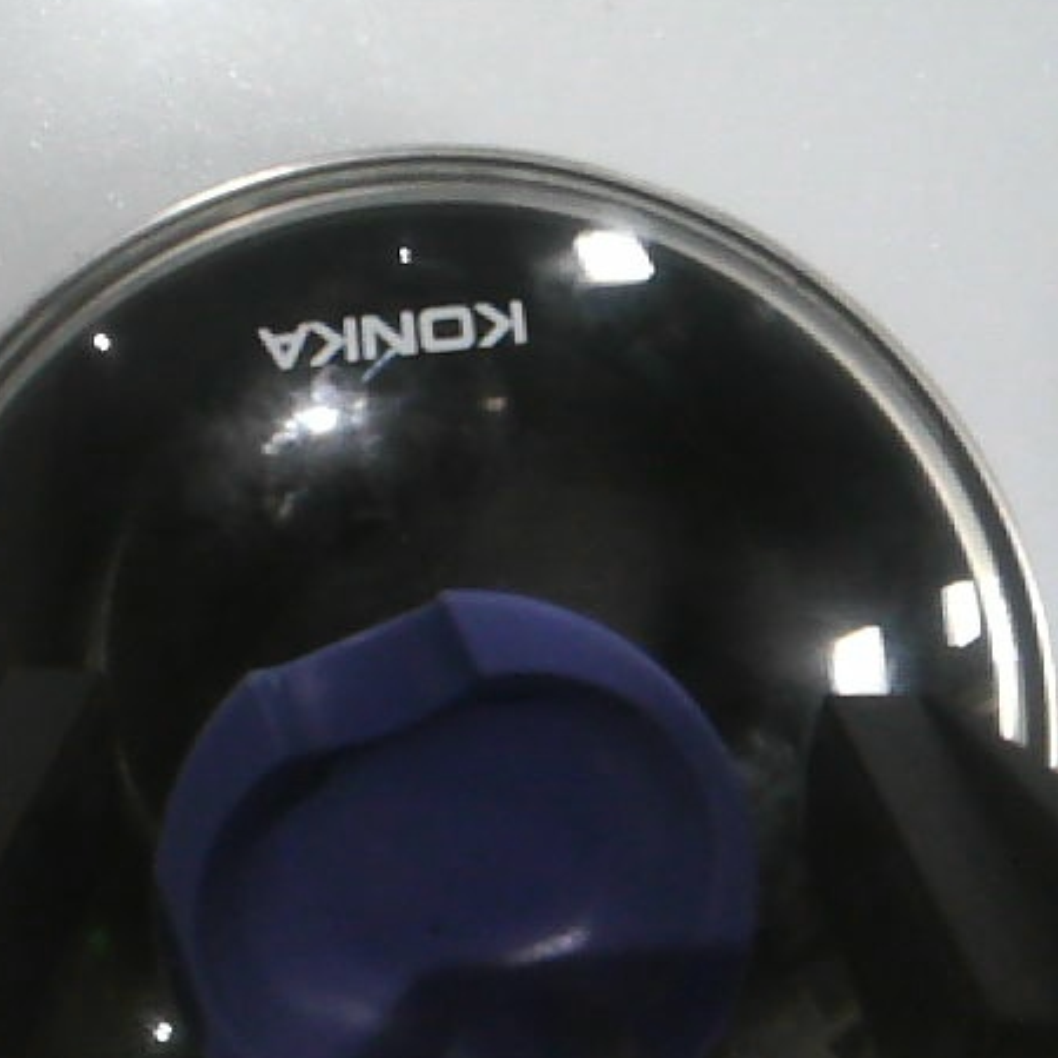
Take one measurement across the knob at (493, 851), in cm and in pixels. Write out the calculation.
Physical size ≈ 5.7 cm
Edges: (158, 851), (753, 851)
Size in pixels = 753 - 158 = 595 px
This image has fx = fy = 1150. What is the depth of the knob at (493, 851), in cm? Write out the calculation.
Depth = focal length · physical size / size in pixels = 1150 · 5.7 / 595 = 11.0 cm
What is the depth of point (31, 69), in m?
0.244
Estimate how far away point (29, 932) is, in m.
0.089
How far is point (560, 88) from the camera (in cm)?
24.6
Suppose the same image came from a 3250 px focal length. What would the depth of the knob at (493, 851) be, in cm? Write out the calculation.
Depth = focal length · physical size / size in pixels = 3250 · 5.7 / 595 = 31.1 cm
